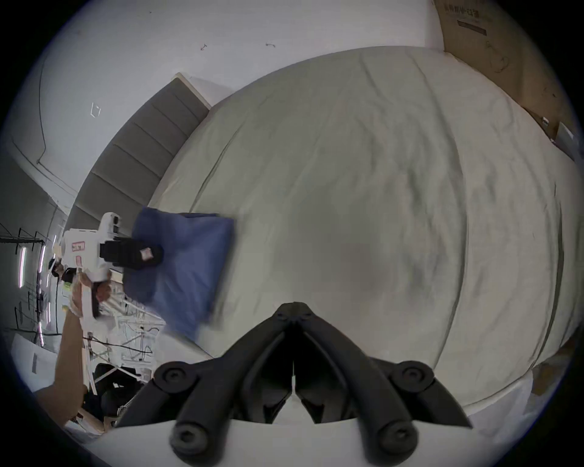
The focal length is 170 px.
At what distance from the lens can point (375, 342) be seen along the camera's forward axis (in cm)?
12.6

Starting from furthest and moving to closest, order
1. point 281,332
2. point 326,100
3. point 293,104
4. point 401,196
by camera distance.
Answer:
point 293,104 > point 326,100 > point 401,196 > point 281,332

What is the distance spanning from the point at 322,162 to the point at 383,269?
0.553 feet

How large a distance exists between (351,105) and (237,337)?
43.3 cm

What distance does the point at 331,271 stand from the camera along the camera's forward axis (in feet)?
0.564

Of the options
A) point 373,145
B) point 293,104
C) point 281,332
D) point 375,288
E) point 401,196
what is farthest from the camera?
point 293,104

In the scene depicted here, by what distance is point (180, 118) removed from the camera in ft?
2.363

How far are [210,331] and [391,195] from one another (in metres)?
0.295

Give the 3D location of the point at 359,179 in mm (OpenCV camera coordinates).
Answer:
(85, -68, 199)

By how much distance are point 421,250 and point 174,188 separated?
64.9 centimetres

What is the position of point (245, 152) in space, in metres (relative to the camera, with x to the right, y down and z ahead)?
(-0.103, -0.180, 0.346)

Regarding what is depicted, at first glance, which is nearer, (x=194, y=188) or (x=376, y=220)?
(x=376, y=220)

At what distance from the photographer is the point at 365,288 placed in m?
0.151

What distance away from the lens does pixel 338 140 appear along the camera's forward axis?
9.53 inches

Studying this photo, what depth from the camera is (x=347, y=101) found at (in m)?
0.281

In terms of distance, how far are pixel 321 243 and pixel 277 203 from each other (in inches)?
3.58

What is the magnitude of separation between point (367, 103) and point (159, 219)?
0.455 meters

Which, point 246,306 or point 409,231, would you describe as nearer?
point 409,231

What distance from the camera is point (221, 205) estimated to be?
29.8 cm

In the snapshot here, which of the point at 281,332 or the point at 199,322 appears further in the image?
the point at 199,322

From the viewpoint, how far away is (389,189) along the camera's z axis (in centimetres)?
17.7

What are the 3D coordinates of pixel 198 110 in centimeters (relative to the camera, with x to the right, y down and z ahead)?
(-60.1, -79.3, 82.3)

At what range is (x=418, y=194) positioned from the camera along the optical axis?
159 millimetres
